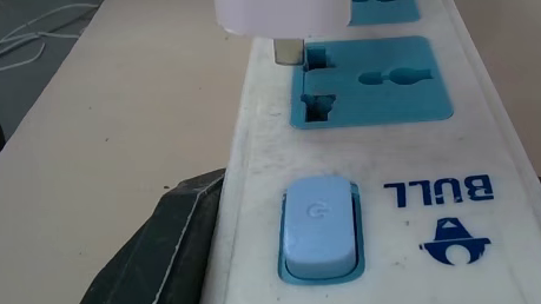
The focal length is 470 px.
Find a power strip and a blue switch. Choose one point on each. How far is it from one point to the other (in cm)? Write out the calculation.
Power strip: pixel (469, 279), depth ~ 6.4 cm
Blue switch: pixel (317, 218), depth ~ 7.0 cm
Difference across the image ~ 2.3 cm
Depth difference = 7.0 - 6.4 = 0.6 cm
Distance = sqrt(difference across the image**2 + depth difference**2) = sqrt(2.3**2 + 0.6**2) = 2.4 cm
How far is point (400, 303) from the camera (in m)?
0.06
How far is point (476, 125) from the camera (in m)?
0.09
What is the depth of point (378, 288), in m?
0.07
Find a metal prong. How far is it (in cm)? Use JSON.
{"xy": [289, 50], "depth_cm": 10.4}
